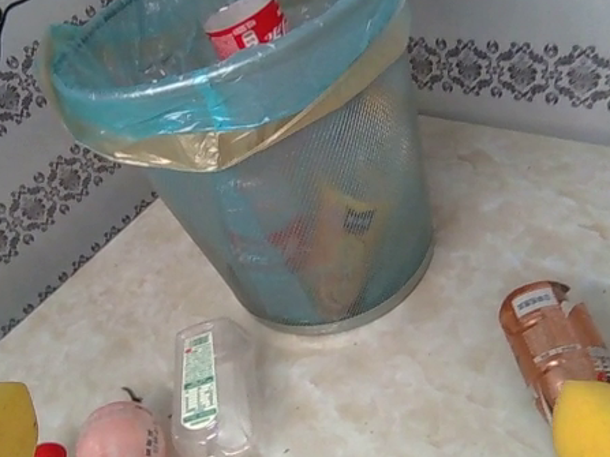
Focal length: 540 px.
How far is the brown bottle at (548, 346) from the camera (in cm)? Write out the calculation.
Real size ≈ 5.7 cm
Opposite edges: (517, 362), (594, 324)
Size in pixels = √((594 - 517)² + (362 - 324)²) = 86 px
Depth = focal length · real size / size in pixels = 540 · 5.7 / 86 = 35.8 cm
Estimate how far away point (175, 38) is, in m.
0.491
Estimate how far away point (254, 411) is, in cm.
43.5
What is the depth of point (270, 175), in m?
0.358
